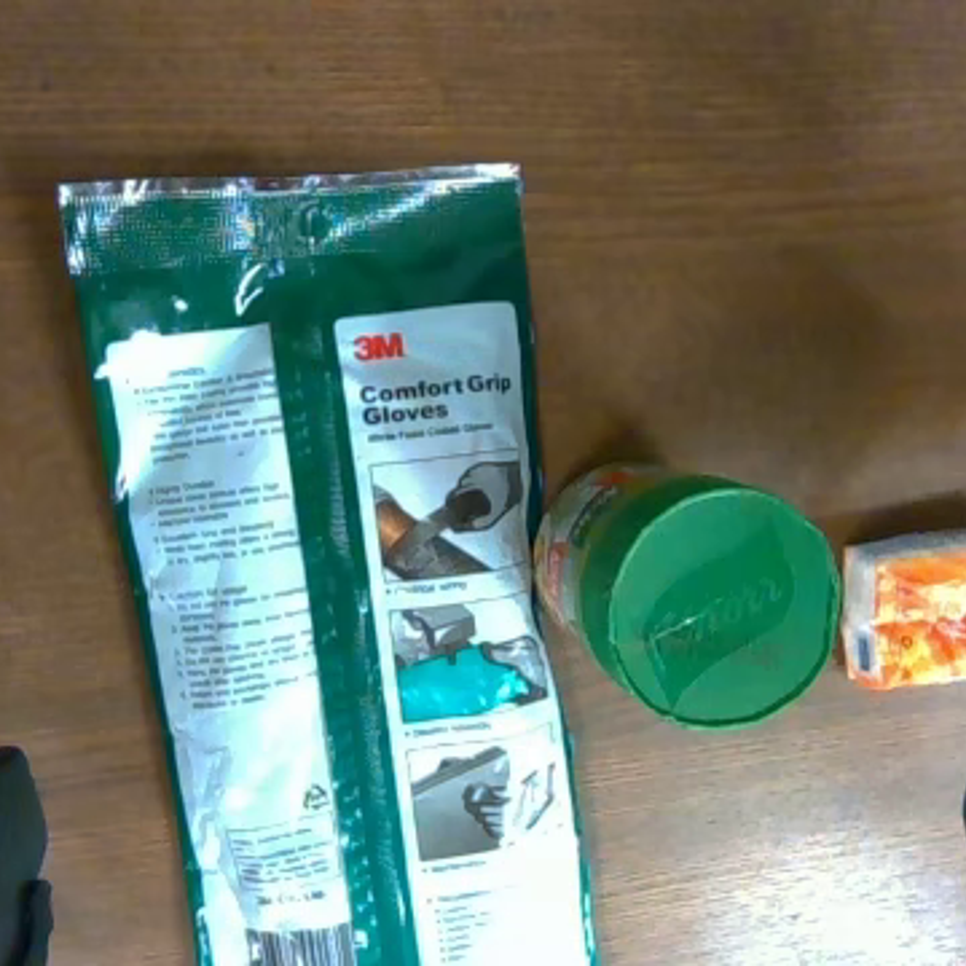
<question>From which side should air be blown at the green-lidded jar @ (688,578) to move it toward the photo's middle, left or right?</question>
<answer>Right.</answer>
<question>Sliding the green-lidded jar @ (688,578) straight sideways out of the frame, which way is the shorter trip, left or right?</question>
<answer>Right.</answer>
<question>If y coordinates were measured upward from the bottom edge of the photo, which of the packet @ (307,304) or the green-lidded jar @ (688,578) would have the larger y?</question>
<answer>The packet.</answer>
<question>Fill the blank with right or left so the sentence is correct for the camera view: 'The gripper is not to the ___ of the packet @ (307,304).'</question>
<answer>Left.</answer>
<question>Is the packet @ (307,304) lost if only the left half of the frame is kept?</question>
<answer>No.</answer>
